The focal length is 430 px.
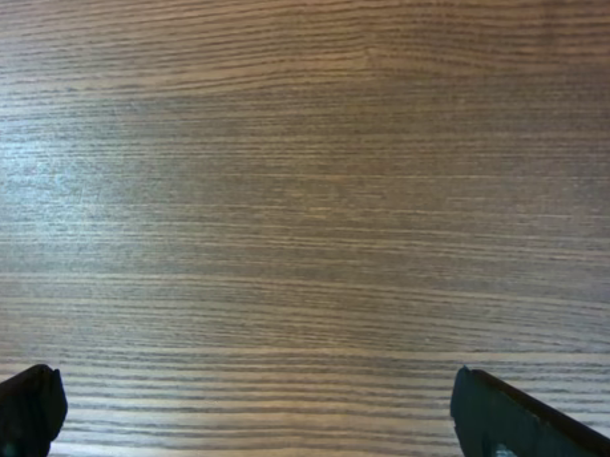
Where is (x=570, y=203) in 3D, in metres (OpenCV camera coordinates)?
(0.110, -0.010, 0.192)

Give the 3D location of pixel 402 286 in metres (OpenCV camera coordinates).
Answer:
(0.042, 0.025, 0.195)

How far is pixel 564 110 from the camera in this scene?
19.1cm

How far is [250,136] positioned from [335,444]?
0.479 feet

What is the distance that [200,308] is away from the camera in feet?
0.650

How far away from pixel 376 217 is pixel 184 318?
0.328 ft

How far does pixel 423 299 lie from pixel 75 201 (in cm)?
16.9

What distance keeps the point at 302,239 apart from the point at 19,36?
170mm

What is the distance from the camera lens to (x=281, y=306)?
197mm

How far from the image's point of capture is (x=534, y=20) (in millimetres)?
190

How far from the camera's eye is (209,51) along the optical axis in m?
0.194

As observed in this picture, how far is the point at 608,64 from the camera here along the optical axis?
7.48 inches

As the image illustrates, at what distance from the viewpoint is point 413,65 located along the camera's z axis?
0.192 m

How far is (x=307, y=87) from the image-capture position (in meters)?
0.193

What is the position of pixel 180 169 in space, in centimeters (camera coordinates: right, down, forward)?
(-5.8, -2.8, 19.6)

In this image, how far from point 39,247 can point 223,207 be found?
0.314ft

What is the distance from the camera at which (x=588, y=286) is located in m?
0.193

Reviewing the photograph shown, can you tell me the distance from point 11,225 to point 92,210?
4.4 centimetres
